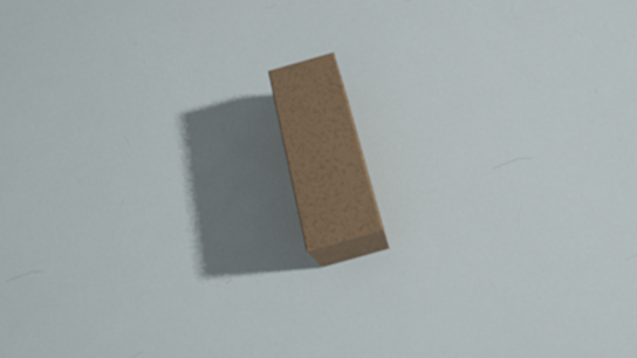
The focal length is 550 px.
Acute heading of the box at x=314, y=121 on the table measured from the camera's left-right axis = 77°
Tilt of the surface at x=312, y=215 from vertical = 90°
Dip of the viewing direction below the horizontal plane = 68°
